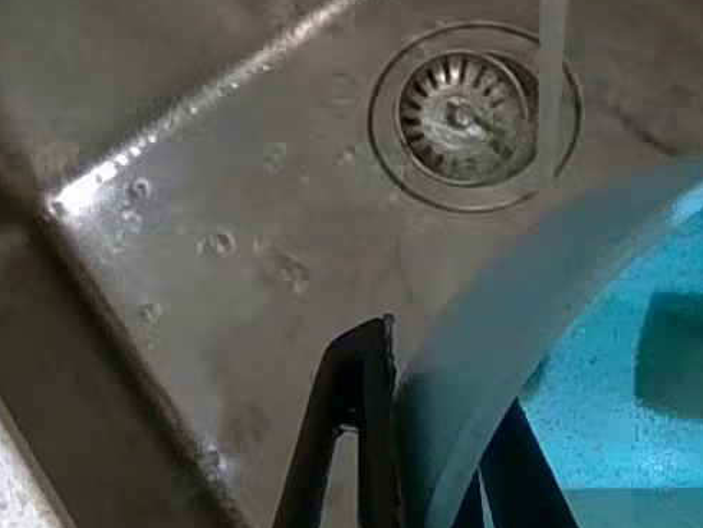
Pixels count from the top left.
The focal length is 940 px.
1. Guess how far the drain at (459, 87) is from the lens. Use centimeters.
49.5
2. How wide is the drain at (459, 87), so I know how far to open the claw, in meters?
0.086
